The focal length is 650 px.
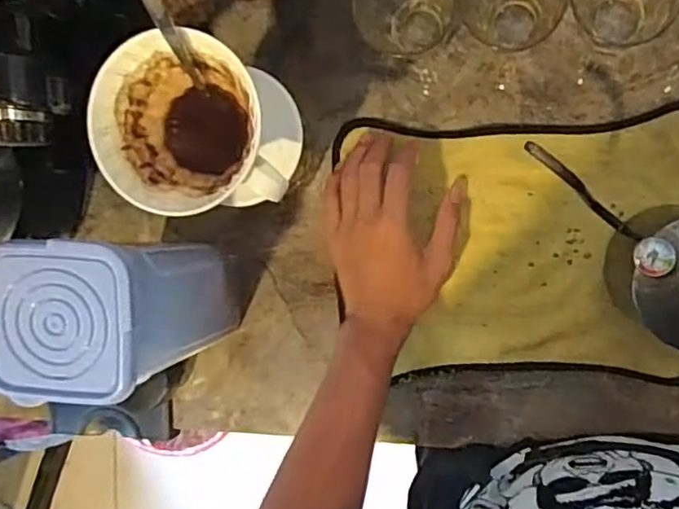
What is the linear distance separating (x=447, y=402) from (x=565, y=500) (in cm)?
21.0

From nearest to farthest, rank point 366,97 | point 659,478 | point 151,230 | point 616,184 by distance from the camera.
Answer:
point 659,478
point 616,184
point 366,97
point 151,230

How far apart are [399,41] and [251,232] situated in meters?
0.21

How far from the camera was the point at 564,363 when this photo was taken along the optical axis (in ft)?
1.75

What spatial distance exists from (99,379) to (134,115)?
175mm

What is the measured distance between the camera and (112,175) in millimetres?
437

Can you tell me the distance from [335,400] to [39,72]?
11.80 inches

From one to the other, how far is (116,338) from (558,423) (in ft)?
1.19

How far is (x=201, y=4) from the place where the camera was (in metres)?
0.46

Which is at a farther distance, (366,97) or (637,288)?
(366,97)

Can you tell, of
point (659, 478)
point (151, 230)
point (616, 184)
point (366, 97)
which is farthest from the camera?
point (151, 230)

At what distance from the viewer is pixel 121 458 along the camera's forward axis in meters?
1.71

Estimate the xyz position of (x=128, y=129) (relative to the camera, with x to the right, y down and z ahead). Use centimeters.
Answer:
(-13.7, -8.3, 45.6)

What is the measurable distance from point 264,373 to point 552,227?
297mm

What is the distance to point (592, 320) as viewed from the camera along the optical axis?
0.53 m

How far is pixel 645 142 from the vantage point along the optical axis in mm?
502

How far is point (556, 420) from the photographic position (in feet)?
1.78

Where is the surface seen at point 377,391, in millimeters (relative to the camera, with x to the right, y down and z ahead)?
(30, 101, 475)

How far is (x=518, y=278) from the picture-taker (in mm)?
541

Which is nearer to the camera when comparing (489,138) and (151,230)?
(489,138)

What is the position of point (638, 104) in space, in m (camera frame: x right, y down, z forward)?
(0.250, -0.125, 0.511)

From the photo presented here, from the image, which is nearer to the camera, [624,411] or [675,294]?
[675,294]

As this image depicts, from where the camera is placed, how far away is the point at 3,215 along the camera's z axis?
0.58 meters
